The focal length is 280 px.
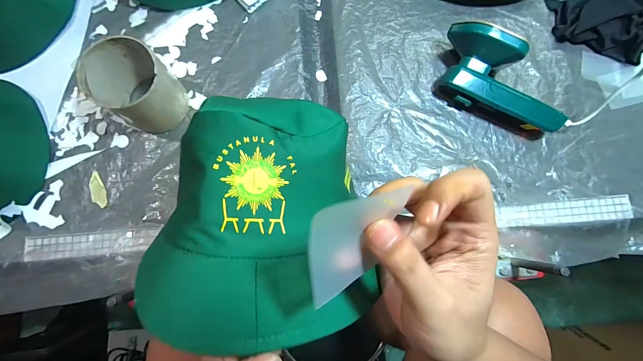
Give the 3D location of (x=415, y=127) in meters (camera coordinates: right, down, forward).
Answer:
(0.135, -0.076, 0.402)

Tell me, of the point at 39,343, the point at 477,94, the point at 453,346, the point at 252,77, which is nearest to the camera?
the point at 453,346

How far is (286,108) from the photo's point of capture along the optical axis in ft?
0.626

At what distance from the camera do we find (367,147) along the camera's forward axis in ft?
1.283

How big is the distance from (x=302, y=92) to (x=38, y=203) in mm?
390

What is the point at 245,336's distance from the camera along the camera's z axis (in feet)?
0.552

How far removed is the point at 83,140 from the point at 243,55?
0.256 m

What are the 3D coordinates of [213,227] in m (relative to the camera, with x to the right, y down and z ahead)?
(-0.064, 0.028, 0.167)

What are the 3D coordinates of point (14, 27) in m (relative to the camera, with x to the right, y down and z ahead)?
(-0.425, -0.212, 0.387)

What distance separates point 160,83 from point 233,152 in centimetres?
23.8

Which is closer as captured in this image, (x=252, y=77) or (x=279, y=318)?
(x=279, y=318)

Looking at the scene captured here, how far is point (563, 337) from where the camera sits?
1074 mm

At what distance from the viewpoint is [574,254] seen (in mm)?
391

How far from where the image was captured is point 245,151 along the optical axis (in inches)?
6.60

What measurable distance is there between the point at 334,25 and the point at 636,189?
485 mm

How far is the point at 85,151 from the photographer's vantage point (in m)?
0.393

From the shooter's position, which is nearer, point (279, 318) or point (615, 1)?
point (279, 318)

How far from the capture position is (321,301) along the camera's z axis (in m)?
0.147

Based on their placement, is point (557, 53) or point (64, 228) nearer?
point (64, 228)

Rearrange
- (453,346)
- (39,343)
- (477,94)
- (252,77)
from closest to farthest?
(453,346)
(477,94)
(252,77)
(39,343)

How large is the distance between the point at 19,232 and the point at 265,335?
425 mm

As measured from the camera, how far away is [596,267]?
119.8 centimetres
